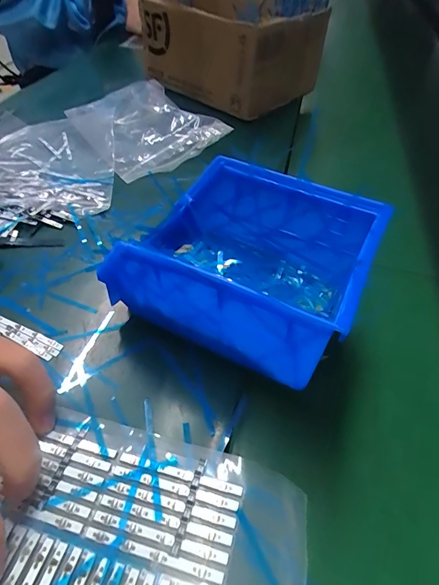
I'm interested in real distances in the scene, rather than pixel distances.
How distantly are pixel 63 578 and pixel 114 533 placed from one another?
0.077 ft

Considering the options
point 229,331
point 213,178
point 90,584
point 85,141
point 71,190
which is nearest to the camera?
point 90,584

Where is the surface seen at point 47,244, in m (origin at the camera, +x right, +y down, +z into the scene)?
(-0.135, -0.038, 0.293)

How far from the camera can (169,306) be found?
0.714 ft

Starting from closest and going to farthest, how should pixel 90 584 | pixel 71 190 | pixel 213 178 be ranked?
pixel 90 584, pixel 213 178, pixel 71 190

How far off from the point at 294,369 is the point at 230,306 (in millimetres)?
48

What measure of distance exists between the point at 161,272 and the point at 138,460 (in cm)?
9.3

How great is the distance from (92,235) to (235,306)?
172 millimetres

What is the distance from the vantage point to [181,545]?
15.9cm

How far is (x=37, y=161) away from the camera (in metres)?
0.369

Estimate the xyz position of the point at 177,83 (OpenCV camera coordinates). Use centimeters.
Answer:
(-5.8, -28.8, 50.9)

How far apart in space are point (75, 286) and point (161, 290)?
86 mm

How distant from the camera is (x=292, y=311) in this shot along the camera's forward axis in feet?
0.534

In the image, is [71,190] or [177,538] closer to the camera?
[177,538]

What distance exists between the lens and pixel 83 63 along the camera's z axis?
74.0 centimetres

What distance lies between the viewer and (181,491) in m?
0.173

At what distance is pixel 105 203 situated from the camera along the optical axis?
323 millimetres

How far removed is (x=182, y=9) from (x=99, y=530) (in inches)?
20.49

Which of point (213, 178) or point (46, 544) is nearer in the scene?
point (46, 544)

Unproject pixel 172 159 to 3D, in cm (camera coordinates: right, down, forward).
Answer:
(-4.6, -13.1, 36.7)

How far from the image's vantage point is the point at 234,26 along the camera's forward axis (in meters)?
0.400

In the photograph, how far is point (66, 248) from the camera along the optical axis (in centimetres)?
29.3
